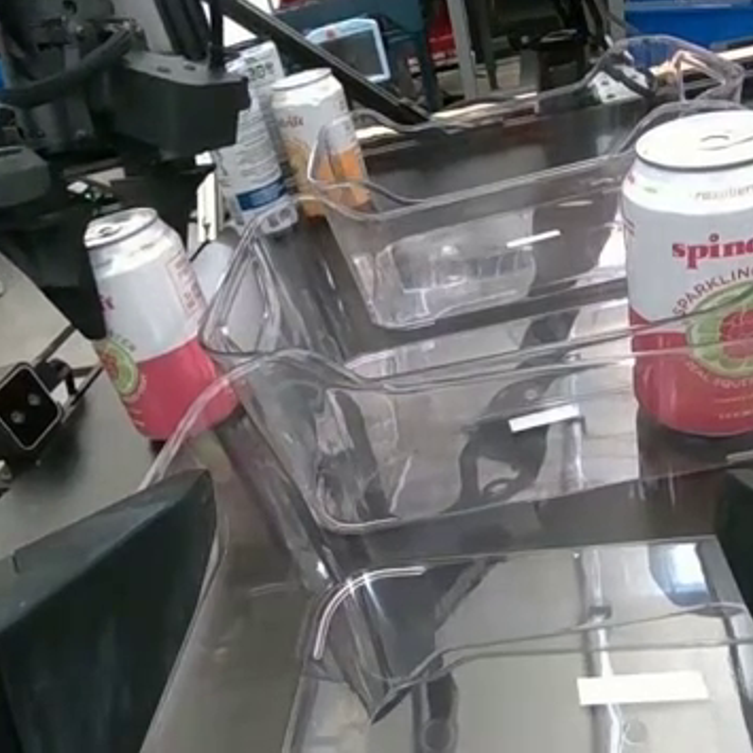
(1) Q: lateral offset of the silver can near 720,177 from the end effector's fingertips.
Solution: right 9.8 cm
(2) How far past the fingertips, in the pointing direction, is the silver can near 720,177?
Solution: approximately 14.9 cm
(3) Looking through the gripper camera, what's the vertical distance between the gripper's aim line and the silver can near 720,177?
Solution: up 3.7 cm
